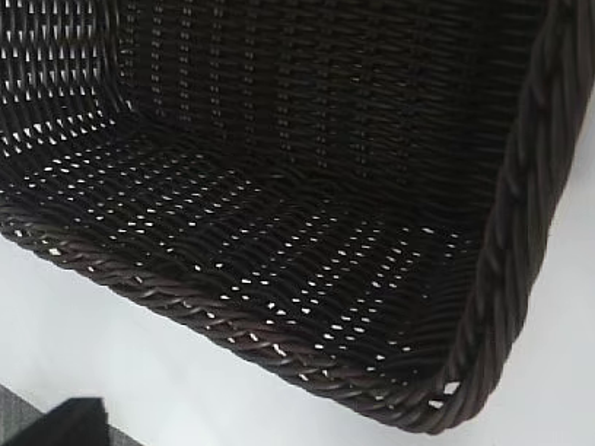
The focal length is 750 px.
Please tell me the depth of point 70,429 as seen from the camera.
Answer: That's 10.8cm.
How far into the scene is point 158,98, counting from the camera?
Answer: The depth is 39.8cm.
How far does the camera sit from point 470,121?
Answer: About 30.7cm from the camera.
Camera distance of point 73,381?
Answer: Point 73,381 sits about 46.0cm away.
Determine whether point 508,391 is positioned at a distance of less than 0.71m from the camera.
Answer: yep
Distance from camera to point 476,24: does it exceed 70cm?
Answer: nope
